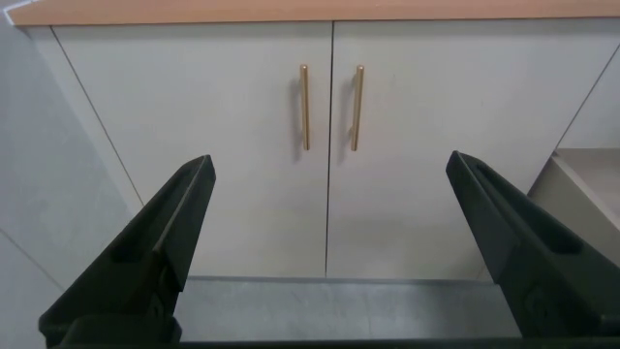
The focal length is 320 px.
What is the distance between the camera and the cabinet doors at column 334, row 203? Answer in cm. A rough figure will do.
Its depth is about 67 centimeters.
Need depth of the surface at column 144, row 76 from the camera. Answer in cm. A rough figure will do.
I'd say 48 centimeters.
Please tell me the depth of the surface at column 416, row 183 as seen from the camera. Answer in cm. A rough figure will do.
Roughly 63 centimeters from the viewpoint.
the depth at the surface at column 443, row 54? Answer in cm. A rough figure will do.
Around 45 centimeters.
Camera distance of the surface at column 235, row 21? Answer in cm. A rough figure will do.
Depth: 42 centimeters.
Compute the depth of the surface at column 14, row 226 in camera coordinates. Answer in cm. A rough figure will do.
I'd say 43 centimeters.
